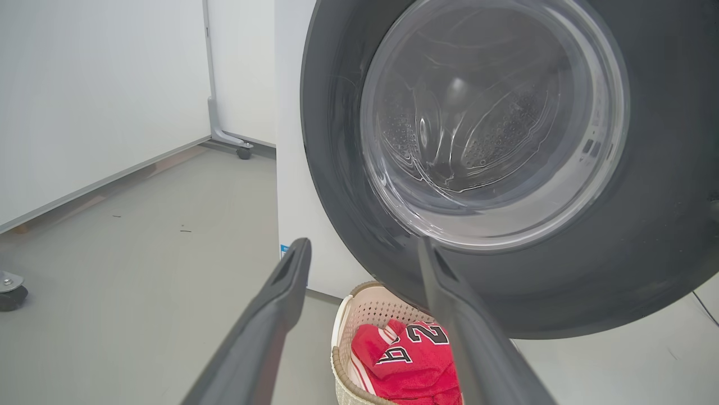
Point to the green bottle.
No green bottle in view, so I can't say.

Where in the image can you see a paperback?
I can't tell, because I don't see any paperback.

Calculate the distance from the jersey seen at <404, 360> to the spot at pixel <194, 108>. I need it in cm. Tell me briefly.
Roughly 111.8 cm.

